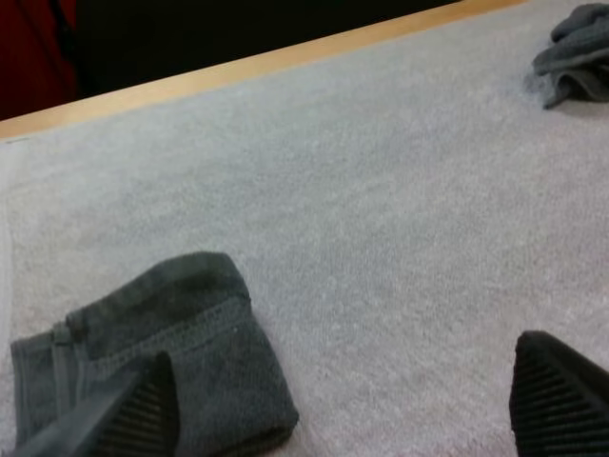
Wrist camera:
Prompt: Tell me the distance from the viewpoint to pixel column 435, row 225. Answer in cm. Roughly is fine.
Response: I'd say 47 cm.

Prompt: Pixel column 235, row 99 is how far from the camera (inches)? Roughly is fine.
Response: 25 in, roughly.

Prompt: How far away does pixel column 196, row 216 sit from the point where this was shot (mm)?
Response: About 517 mm.

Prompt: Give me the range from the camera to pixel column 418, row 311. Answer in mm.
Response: 410 mm from the camera.

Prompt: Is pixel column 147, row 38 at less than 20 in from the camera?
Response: no

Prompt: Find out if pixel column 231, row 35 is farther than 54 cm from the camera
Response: yes

